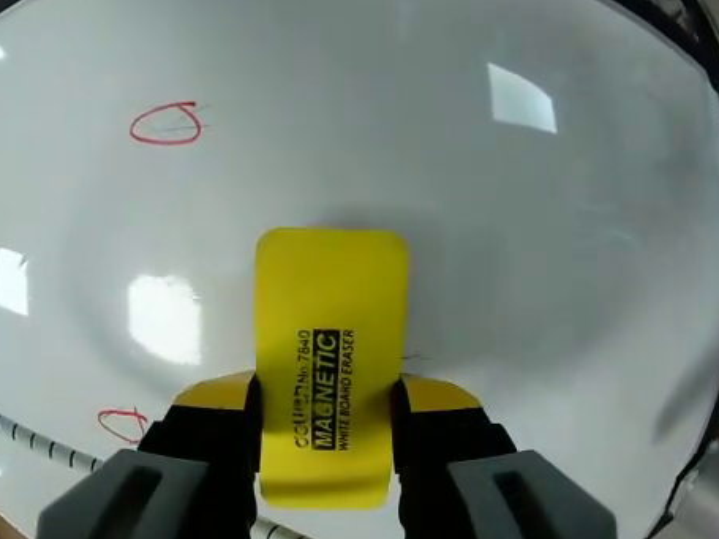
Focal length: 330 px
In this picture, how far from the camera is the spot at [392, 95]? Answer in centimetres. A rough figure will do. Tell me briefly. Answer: It's roughly 13 cm from the lens.
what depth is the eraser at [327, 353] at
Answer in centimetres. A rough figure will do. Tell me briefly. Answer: Estimated at 10 cm.
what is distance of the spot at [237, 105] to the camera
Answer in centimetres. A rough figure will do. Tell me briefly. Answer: It's 13 cm away.
